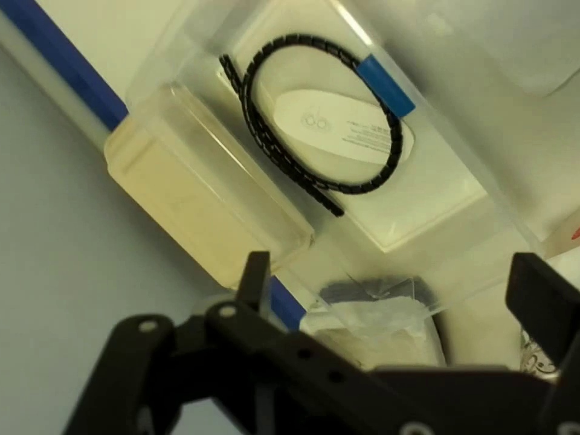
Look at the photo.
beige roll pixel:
No beige roll visible.
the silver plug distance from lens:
Not in the image.
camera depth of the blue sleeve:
40 centimetres.
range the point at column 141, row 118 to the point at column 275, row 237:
18 centimetres.
